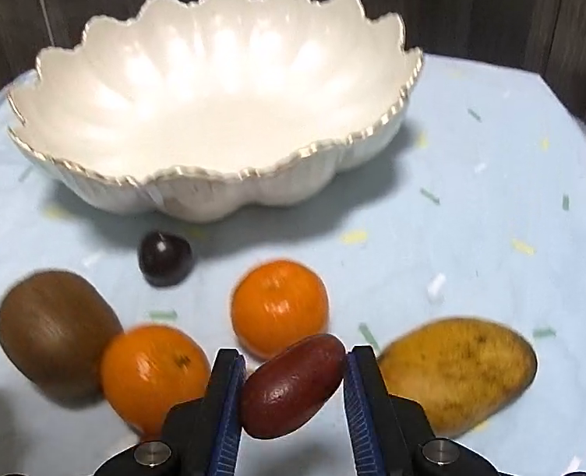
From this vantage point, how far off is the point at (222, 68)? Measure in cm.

40.0 centimeters, roughly.

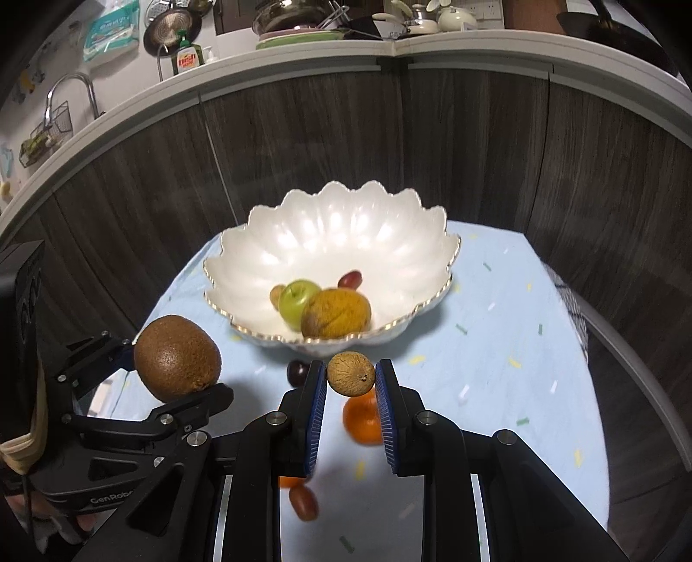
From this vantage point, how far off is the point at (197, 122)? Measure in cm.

36.6 centimeters, roughly.

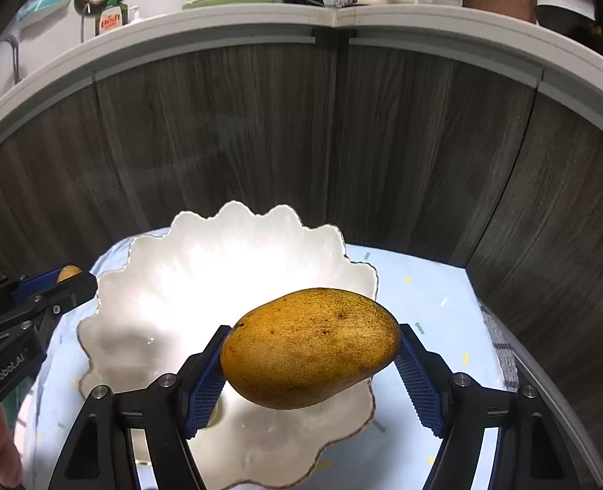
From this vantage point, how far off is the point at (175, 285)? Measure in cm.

27.0 centimeters, roughly.

